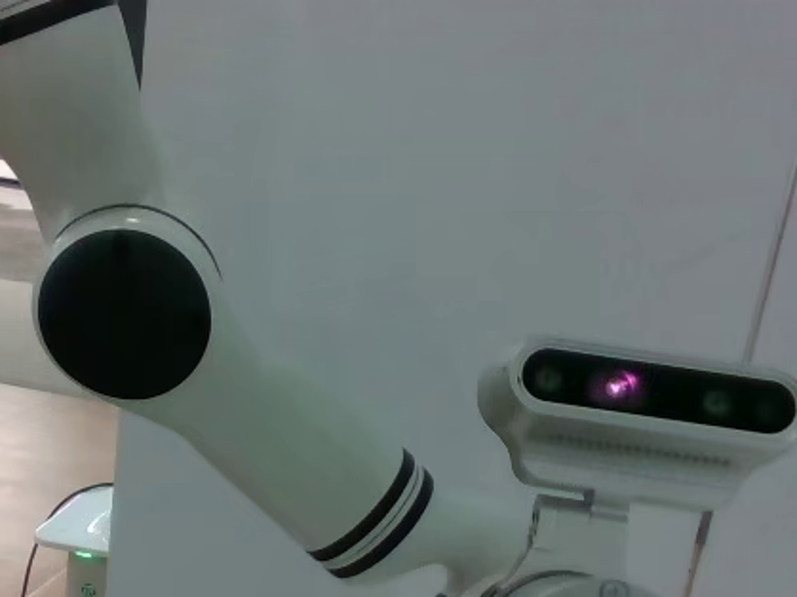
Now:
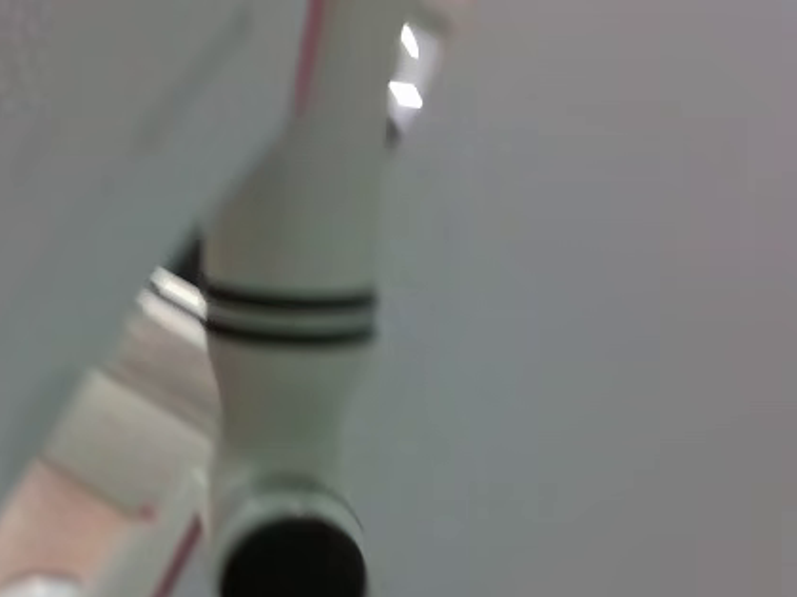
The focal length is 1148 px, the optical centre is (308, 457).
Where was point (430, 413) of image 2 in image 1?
[298, 137]
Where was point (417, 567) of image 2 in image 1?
[342, 303]
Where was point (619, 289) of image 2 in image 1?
out of view
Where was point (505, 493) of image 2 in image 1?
[401, 192]
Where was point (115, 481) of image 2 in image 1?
hidden
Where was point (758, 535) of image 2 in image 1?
[671, 133]
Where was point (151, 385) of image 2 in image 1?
hidden
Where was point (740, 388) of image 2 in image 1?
out of view
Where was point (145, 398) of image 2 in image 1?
hidden
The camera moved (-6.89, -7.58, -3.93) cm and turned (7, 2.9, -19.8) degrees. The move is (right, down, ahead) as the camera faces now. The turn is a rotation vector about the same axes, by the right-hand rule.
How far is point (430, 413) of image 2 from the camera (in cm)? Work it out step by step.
In image 1: (298, 137)
Lens distortion: small
Without the rotation = (298, 137) rotated by (-7, -2.9, 19.8) degrees = (325, 287)
Shift in y = 287 - 413 = -126 px
Pixels from centre = 287 - 457 = -170 px
Depth = (focal length · move down - pixels from centre · move ahead) / shift = (1148 · (-7.58) - (-170) · (-3.93)) / (-126) = (-8701.84 - 668.1) / (-126) = -9369.94 / (-126) = 74.4 cm
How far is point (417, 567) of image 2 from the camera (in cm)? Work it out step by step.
In image 1: (342, 303)
Lens distortion: small
Without the rotation = (342, 303) rotated by (-7, -2.9, 19.8) degrees = (311, 452)
Shift in y = 452 - 567 = -115 px
Pixels from centre = 452 - 457 = -5 px
Depth = (focal length · move down - pixels from centre · move ahead) / shift = (1148 · (-7.58) - (-5) · (-3.93)) / (-115) = (-8701.84 - 19.65) / (-115) = -8721.49 / (-115) = 75.8 cm
